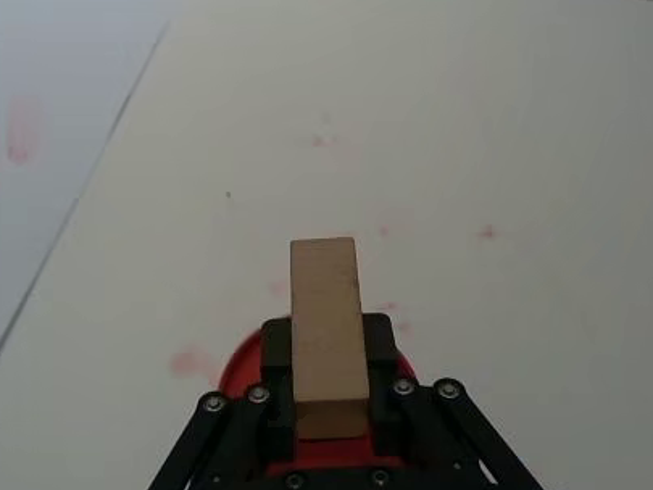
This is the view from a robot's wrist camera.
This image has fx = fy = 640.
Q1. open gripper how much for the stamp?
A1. about 1.7 centimeters

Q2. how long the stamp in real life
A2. about 4.9 centimeters

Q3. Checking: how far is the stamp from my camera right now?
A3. about 15.7 centimeters

